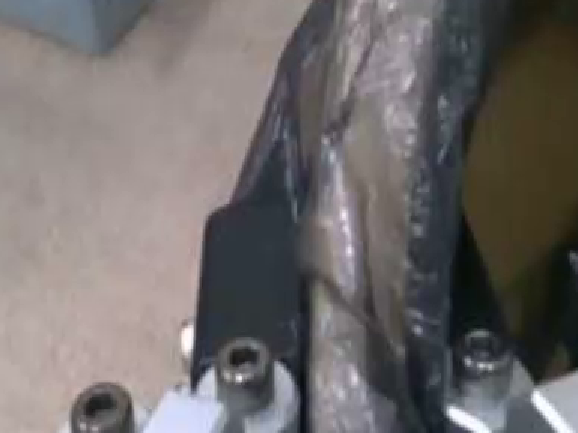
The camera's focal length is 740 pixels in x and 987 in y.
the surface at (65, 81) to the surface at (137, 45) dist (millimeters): 90
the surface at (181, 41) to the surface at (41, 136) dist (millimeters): 184
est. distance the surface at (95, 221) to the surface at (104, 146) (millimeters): 81
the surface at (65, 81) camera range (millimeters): 828
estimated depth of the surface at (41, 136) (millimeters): 775
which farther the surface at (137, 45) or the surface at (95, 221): surface at (137, 45)
